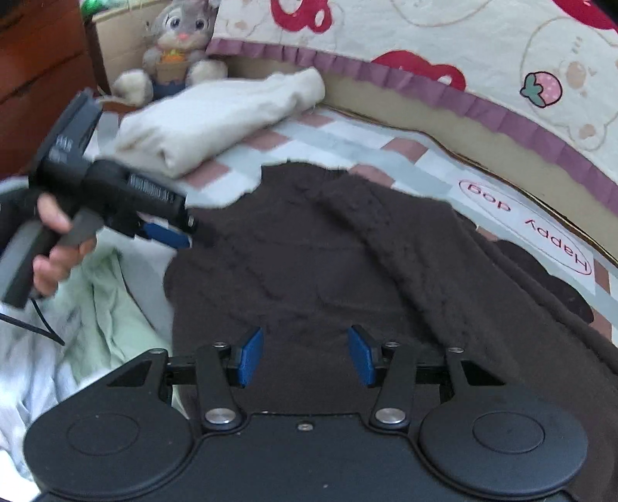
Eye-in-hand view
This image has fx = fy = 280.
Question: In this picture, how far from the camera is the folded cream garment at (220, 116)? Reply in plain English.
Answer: In camera coordinates, the folded cream garment at (220, 116) has a depth of 40.2cm.

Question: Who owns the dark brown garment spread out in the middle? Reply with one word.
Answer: Unknown

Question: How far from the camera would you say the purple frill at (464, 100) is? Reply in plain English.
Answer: The purple frill at (464, 100) sits 37.9cm from the camera.

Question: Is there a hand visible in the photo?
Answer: Yes, on the left side

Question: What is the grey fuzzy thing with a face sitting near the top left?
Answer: A plush toy

